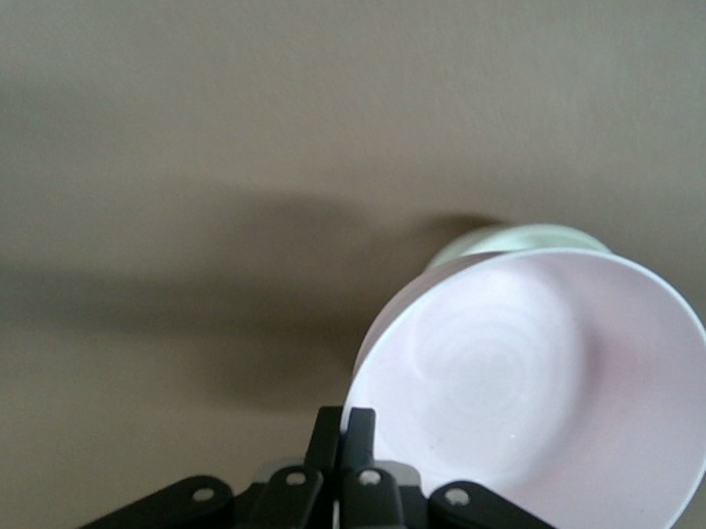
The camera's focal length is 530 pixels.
Input: Guess how far the spot at 541,164 is from the lens.
Output: 27.2cm
Input: In this picture, how far from the camera is the spot at 218,53?
Output: 23.7cm
Input: Give me the range from the camera to the spot at 634,316.
Output: 17.2cm
Input: The spot at 152,115 — depth?
Output: 24.1cm
Input: Check whether the distance from the camera to the spot at 70,483 is below 14cm.
Output: no
Input: Camera-to-spot at 547,118 range?
Output: 26.5cm
Input: the depth at the spot at 107,248?
Output: 25.7cm
